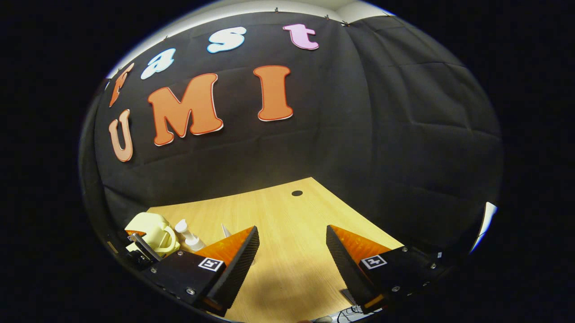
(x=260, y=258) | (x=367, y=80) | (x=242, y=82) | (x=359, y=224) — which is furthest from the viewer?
(x=367, y=80)

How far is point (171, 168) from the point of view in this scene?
1.741ft

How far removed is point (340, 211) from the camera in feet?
1.557

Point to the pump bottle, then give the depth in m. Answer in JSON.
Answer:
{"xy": [191, 235], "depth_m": 0.240}

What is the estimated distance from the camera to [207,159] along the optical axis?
59.1 cm

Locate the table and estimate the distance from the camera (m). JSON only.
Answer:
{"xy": [278, 215], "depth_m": 0.514}

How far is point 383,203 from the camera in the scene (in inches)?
27.31

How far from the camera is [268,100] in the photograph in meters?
0.588

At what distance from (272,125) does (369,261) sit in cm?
65.7

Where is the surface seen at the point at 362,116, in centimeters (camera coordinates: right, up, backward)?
(39.6, 29.5, -65.2)

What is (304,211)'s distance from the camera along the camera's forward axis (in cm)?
51.9

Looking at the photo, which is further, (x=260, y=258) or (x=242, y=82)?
(x=242, y=82)

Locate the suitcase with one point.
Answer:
(150, 229)

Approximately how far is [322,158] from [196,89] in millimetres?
772

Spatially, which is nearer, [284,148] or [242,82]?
[242,82]

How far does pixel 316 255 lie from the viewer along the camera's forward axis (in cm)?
30.7

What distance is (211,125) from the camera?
0.536m

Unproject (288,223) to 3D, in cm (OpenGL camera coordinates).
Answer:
(0.2, -22.7, -46.3)

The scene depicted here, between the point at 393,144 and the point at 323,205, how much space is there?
49.8 centimetres

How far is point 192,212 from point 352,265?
729mm
